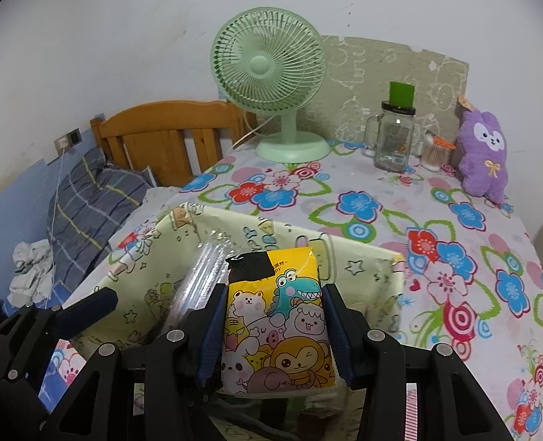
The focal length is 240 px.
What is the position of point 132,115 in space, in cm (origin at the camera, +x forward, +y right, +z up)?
(78.2, -56.3, 43.2)

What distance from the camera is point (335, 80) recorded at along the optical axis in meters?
0.50

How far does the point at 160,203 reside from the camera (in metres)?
0.56

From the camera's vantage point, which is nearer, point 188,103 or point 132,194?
point 188,103

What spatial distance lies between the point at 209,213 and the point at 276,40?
31.5 cm

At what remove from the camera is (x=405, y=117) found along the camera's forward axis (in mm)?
375

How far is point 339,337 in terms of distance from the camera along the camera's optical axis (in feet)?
0.26

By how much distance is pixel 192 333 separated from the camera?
79 millimetres

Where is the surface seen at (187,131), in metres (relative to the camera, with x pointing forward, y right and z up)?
(0.767, -0.298, 0.316)

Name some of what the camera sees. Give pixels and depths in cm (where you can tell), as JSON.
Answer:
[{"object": "yellow cartoon tissue pack", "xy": [277, 320], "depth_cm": 9.6}, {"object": "open yellow fabric bin", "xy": [369, 274], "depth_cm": 16.2}, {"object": "purple plush", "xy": [483, 158]}, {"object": "floral table", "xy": [470, 235], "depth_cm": 28.1}]

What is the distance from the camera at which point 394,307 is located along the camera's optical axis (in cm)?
11.6

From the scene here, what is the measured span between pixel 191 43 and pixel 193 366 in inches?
31.71

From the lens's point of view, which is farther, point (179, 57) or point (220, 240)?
point (179, 57)

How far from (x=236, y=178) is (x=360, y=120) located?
1.156 feet

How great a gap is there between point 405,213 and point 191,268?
0.32 meters

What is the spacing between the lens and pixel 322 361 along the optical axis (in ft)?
0.26

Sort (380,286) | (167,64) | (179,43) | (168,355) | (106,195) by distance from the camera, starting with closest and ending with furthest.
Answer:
(168,355) < (380,286) < (179,43) < (167,64) < (106,195)

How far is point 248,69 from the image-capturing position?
0.35 metres
